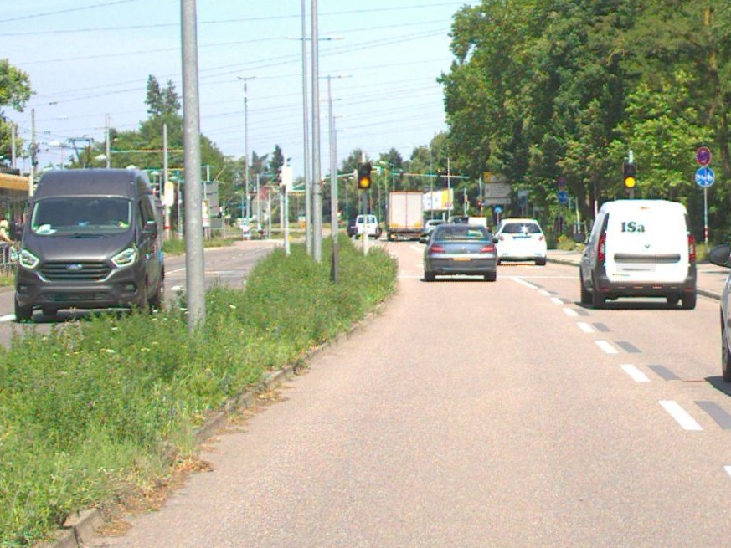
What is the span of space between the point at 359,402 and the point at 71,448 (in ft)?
25.9

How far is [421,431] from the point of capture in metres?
19.8

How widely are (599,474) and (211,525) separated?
11.2ft

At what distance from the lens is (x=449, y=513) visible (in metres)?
14.4

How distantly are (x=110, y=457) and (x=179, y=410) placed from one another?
3.28 metres

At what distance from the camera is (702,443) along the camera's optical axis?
18661 millimetres

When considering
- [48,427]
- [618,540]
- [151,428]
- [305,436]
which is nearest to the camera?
[618,540]

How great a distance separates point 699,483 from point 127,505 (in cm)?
363

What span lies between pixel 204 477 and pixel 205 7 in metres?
11.3

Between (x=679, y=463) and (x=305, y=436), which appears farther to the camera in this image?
(x=305, y=436)

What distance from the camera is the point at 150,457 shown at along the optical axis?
51.3ft

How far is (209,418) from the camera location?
17.7 m

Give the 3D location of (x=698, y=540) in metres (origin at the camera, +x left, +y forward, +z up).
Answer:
(-1.55, 13.29, -1.23)

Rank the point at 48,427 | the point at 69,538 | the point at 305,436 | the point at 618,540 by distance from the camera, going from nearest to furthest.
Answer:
the point at 69,538 → the point at 618,540 → the point at 48,427 → the point at 305,436

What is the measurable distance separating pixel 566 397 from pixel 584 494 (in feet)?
26.6

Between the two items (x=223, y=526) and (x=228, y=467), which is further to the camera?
(x=228, y=467)

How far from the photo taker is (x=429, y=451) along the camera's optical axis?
18.1 m

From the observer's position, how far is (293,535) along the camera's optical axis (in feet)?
44.2

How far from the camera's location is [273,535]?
13.4m

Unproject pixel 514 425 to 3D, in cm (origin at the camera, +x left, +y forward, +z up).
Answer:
(-104, 2005, -106)

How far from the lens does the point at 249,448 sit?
18.4m

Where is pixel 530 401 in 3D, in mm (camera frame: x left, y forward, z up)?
(-1313, 22860, -1009)
